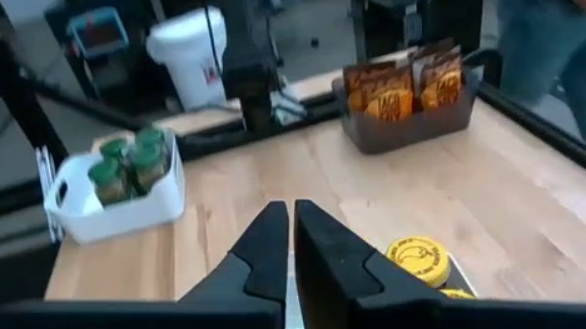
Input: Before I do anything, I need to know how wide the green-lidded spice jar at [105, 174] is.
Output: 45 millimeters.
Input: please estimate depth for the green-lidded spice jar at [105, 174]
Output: 572 millimeters.
